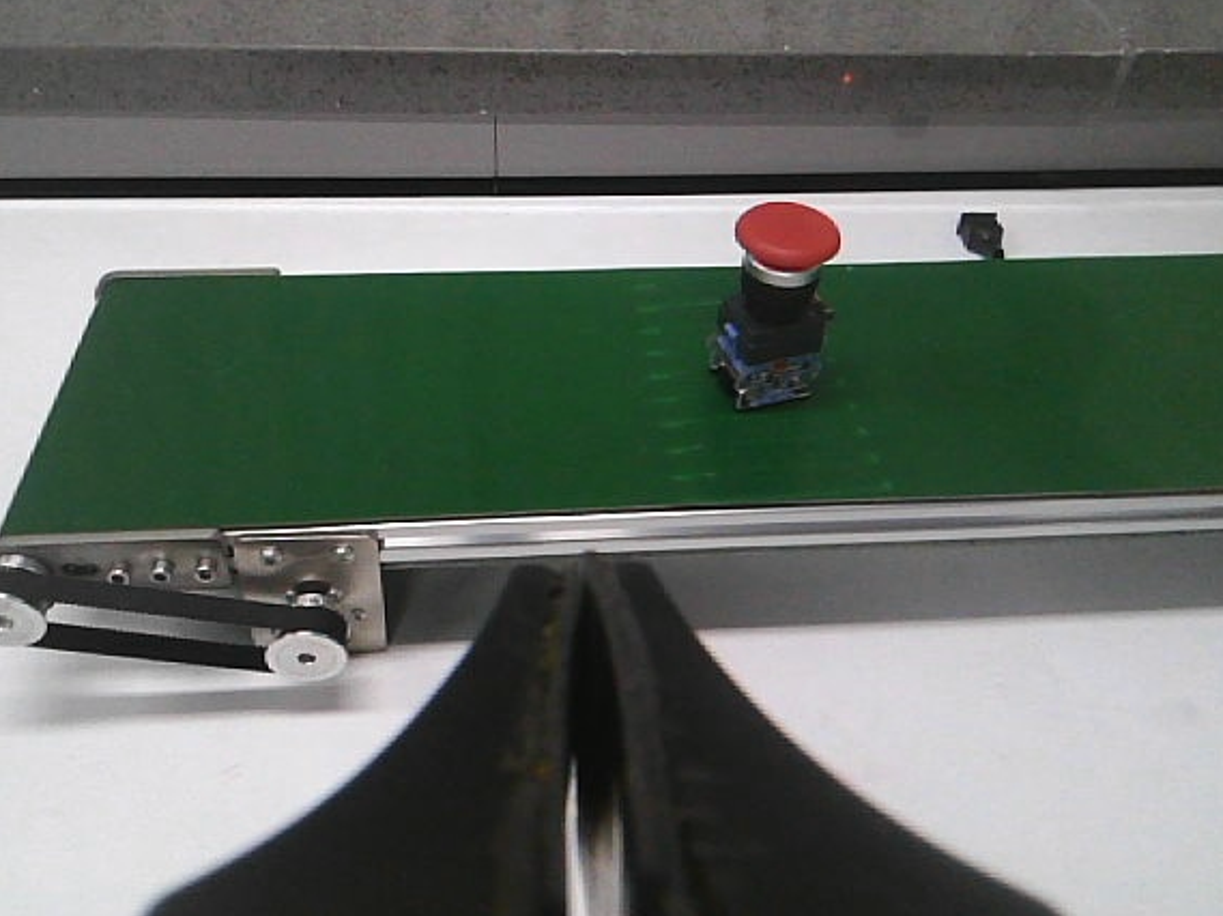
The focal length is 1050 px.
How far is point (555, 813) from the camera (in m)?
0.07
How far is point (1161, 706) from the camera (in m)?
0.40
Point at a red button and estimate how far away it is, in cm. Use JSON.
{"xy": [785, 235], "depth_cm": 37.9}
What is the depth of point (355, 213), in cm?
64.4
